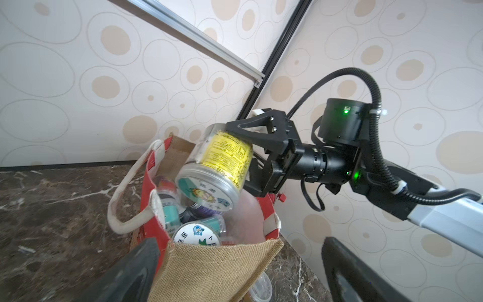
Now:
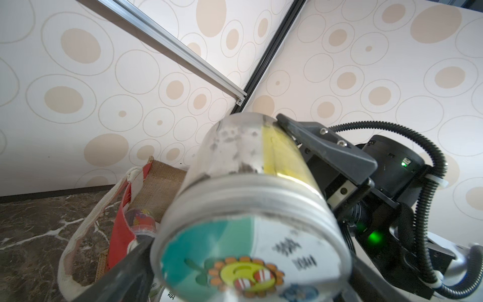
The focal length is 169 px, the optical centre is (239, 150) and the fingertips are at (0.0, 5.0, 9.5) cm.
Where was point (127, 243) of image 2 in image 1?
[150, 191]
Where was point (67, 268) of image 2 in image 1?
[113, 211]
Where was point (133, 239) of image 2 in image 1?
[154, 188]
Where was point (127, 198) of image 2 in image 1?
[152, 163]
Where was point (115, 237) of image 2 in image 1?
[143, 191]
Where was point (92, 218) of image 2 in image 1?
[128, 178]
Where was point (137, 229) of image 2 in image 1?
[161, 189]
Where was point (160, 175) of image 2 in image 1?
[179, 149]
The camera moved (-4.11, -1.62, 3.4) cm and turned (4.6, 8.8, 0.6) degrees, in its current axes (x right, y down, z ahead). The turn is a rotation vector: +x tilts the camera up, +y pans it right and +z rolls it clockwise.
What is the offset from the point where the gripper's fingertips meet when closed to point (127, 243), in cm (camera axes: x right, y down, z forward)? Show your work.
In image 1: (150, 191)
Lens distortion: small, but non-square pixels can throw off triangulation
Depth ≈ 18.1 cm
Right of the camera ≈ -12.0 cm
Down from the camera ≈ 9.3 cm
Offset = (right, down, depth) − fingertips = (-12.0, 9.3, 18.1) − (0.0, 5.0, 9.5) = (-12.0, 4.3, 8.6) cm
If I closed now, would that point be between the fingertips? no
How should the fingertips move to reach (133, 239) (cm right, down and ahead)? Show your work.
In image 1: (154, 188)
Lens distortion: small, but non-square pixels can throw off triangulation
Depth ≈ 17.5 cm
Right of the camera ≈ -11.0 cm
Down from the camera ≈ 8.6 cm
Offset = (right, down, depth) − fingertips = (-11.0, 8.6, 17.5) − (0.0, 5.0, 9.5) = (-11.0, 3.6, 8.0) cm
If I closed now, would that point be between the fingertips? no
